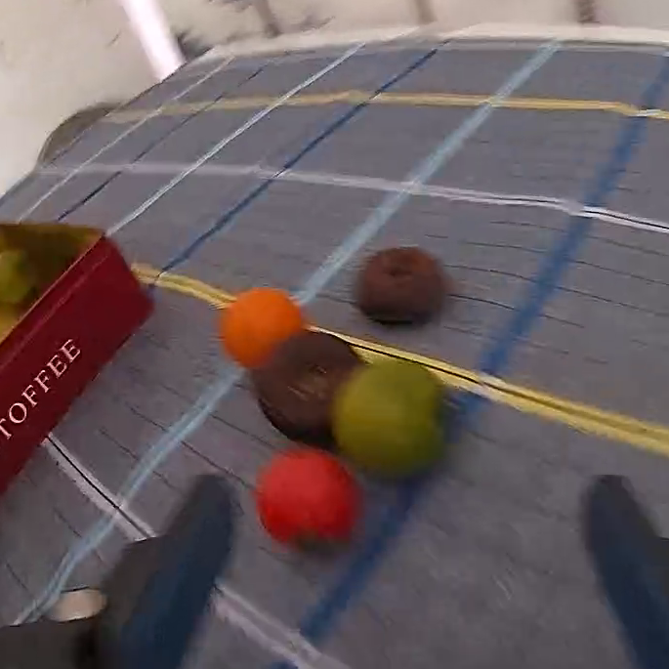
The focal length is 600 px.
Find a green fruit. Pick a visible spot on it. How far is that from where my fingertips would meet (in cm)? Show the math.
Where the fingertips would meet: at (411, 491), depth ≈ 12.9 cm
Green fruit: at (388, 413), depth ≈ 17.6 cm
Forward = object depth - fingertip depth = 17.6 - 12.9 = 4.7 cm
Right of the fingertips ≈ -0.7 cm
Down from the fingertips ≈ -1.1 cm
Distance = √(forward² + right² + down²) = √(4.7² + (-0.7)² + (-1.1)²) = 4.9 cm
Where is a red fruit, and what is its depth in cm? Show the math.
Pixel: (306, 497)
Edge pixels: (309, 448), (309, 544)
Size in pixels = 544 - 448 = 96 px
Real size ≈ 2.9 cm
Distance from the camera = focal length · real size / size in pixels = 600 · 2.9 / 96 = 18.1 cm
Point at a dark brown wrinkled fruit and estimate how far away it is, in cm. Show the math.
Pixel: (312, 364)
Edge pixels: (282, 434), (320, 331)
Size in pixels = √((320 - 282)² + (434 - 331)²) = 110 px
Real size ≈ 3.8 cm
Distance from the camera = focal length · real size / size in pixels = 600 · 3.8 / 110 = 20.7 cm
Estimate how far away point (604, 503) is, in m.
0.100
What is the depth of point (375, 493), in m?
0.190
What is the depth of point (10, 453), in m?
0.235
